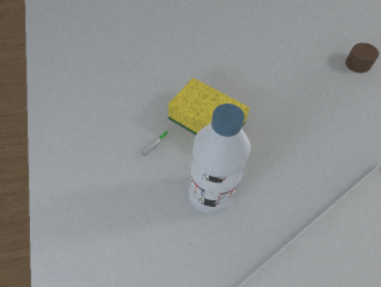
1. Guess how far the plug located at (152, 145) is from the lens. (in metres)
0.523
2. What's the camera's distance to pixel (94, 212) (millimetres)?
470
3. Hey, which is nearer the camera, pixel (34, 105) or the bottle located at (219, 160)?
bottle located at (219, 160)
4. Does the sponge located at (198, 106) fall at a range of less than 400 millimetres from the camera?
Nope.
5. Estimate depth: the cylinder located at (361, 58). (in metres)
0.612
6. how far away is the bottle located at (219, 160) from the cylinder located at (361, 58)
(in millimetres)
358
